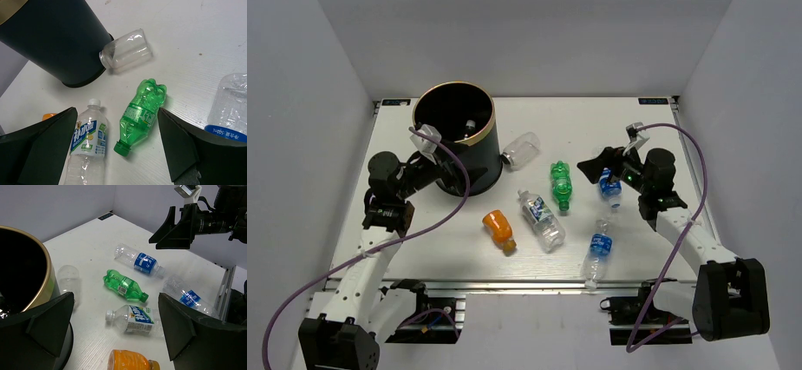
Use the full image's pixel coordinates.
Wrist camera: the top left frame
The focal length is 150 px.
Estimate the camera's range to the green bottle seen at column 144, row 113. 28.1 cm
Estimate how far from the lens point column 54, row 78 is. 55.4 cm
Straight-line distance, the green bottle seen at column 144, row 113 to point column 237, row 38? 25.8 cm
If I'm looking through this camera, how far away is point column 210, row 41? 34.3 cm
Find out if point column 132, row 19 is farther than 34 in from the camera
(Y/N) N
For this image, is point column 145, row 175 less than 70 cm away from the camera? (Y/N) Y
